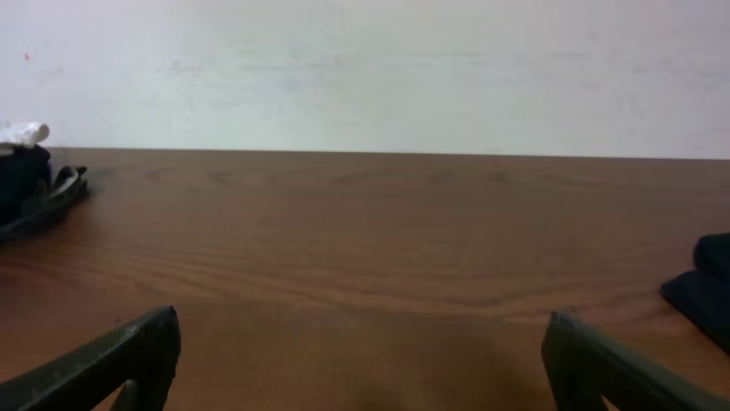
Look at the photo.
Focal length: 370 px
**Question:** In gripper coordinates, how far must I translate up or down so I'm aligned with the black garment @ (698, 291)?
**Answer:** 12.1 cm down

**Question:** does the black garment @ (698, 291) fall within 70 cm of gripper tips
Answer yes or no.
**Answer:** yes

